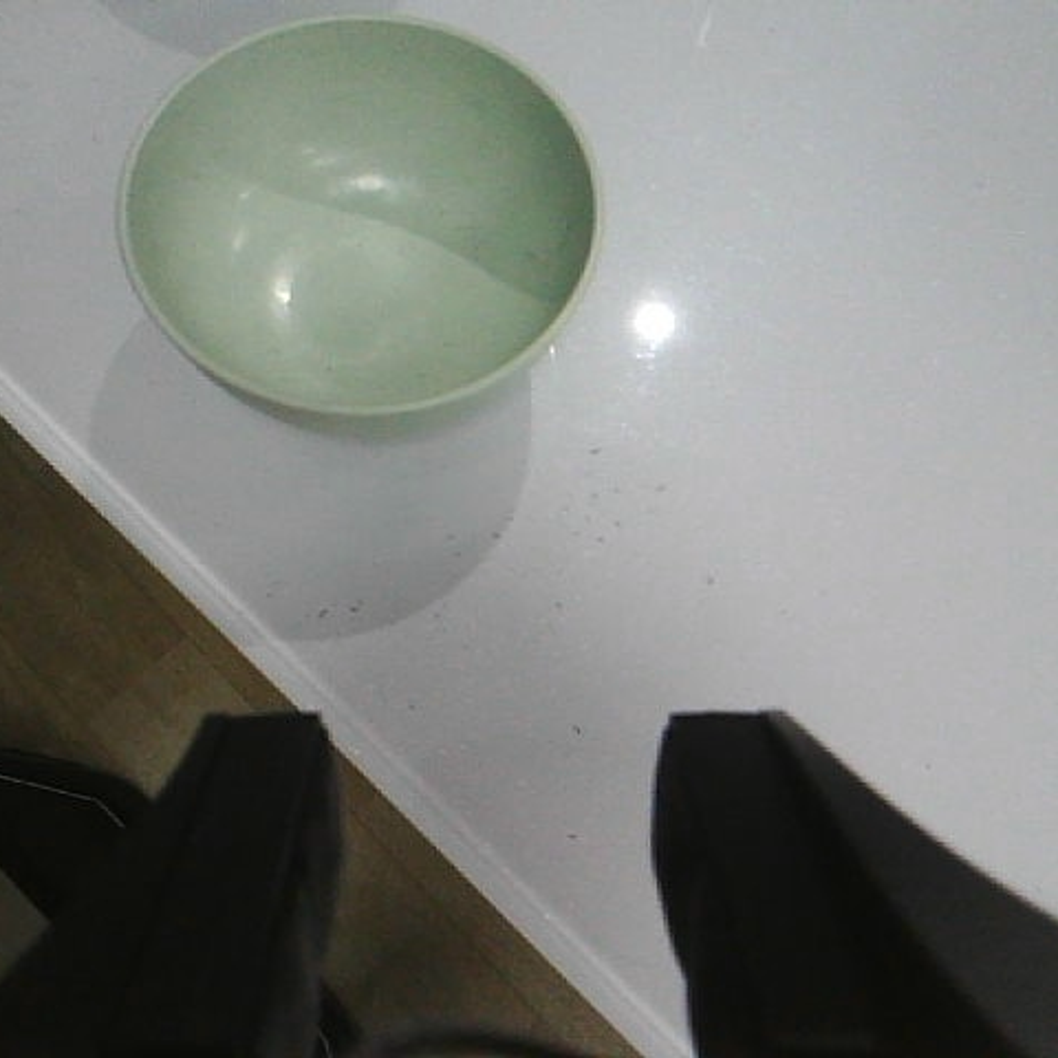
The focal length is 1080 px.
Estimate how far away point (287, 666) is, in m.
0.317
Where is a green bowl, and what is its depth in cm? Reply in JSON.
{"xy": [358, 203], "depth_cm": 35.2}
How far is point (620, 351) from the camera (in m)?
0.360
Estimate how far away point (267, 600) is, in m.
0.323
